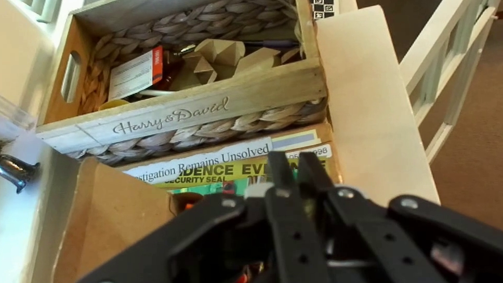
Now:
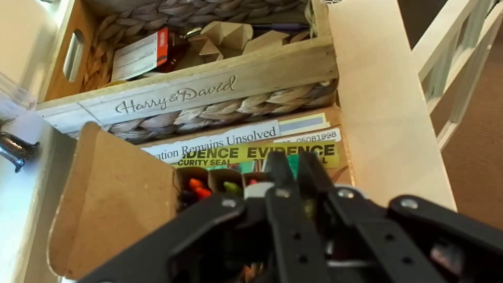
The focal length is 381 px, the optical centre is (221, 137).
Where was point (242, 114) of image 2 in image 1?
[236, 131]
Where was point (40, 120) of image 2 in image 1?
[39, 142]
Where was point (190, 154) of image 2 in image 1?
[187, 172]
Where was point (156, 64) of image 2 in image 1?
[151, 82]
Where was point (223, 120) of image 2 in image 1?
[217, 138]
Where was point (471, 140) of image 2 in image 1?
[466, 141]
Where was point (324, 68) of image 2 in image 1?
[313, 88]
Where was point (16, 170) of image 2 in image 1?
[18, 191]
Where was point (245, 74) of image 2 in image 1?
[237, 95]
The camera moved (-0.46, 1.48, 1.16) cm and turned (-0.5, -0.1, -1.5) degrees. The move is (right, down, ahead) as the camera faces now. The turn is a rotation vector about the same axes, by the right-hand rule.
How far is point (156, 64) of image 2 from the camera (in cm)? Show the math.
Match in image 1: (151, 82)
Lens distortion: small
With the camera's turn undone = (151, 82) rotated by (0.5, 0.1, 1.5) degrees = (153, 77)
Shift in y = 77 − 64 = 13 px
Pixels from centre = 77 − 137 = -60 px
Depth = (focal length × move down − pixels from centre × move ahead) ÷ shift = (381 × 1.48 − (-60) × 1.16) ÷ 13 = (563.88 − (-69.6)) ÷ 13 = 633.48 ÷ 13 = 48.7 cm
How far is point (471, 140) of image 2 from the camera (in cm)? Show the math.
Match in image 1: (466, 141)
Lens distortion: small
With the camera's turn undone = (466, 141) rotated by (0.5, 0.1, 1.5) degrees = (467, 144)
Shift in x = 467 − 471 = -4 px, too small to triangulate
Depth by eye ≈ 137.1 cm
